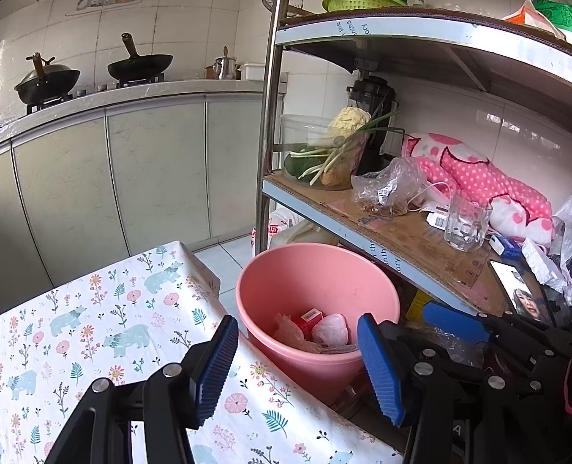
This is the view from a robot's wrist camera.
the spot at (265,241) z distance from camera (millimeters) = 777
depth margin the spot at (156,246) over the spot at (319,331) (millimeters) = 604
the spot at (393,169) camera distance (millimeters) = 434
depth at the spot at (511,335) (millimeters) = 110
